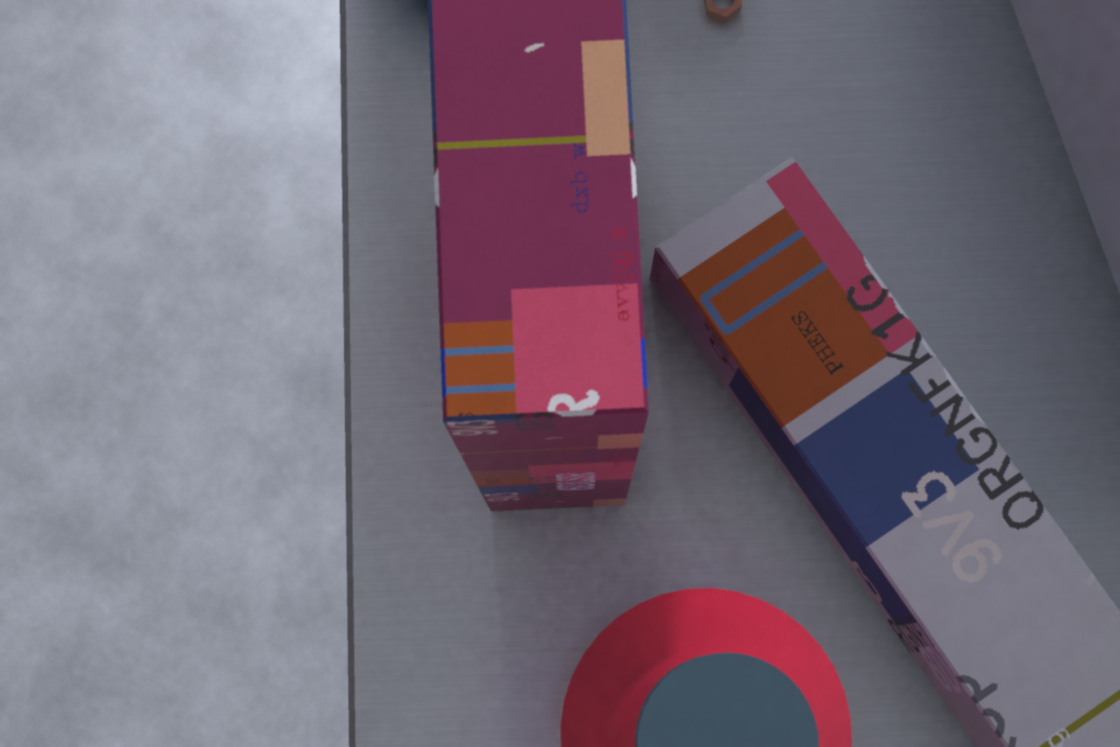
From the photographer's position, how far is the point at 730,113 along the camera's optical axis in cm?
50.8

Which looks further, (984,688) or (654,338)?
(654,338)

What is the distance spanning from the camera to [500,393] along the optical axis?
31.8cm

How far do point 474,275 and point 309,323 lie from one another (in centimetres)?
95.5

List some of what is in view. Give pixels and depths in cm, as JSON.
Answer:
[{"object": "box", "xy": [538, 248], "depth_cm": 32.2}]

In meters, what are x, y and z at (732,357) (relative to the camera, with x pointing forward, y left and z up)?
(0.457, -0.043, 0.004)

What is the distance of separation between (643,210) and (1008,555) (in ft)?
0.444

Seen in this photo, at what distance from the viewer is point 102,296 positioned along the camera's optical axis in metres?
1.267

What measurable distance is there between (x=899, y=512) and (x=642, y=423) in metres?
0.138

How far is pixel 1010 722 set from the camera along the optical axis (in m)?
0.441

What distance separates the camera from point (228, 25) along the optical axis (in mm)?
1298

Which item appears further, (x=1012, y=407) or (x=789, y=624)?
(x=1012, y=407)

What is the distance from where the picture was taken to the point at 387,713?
0.482 meters

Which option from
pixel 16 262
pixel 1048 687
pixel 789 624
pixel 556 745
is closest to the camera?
pixel 789 624

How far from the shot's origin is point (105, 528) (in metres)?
1.241

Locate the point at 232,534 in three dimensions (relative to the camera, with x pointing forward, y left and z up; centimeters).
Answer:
(124.0, 22.0, -10.8)

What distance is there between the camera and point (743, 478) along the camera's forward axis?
49.1 cm

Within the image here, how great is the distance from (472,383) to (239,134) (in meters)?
1.003
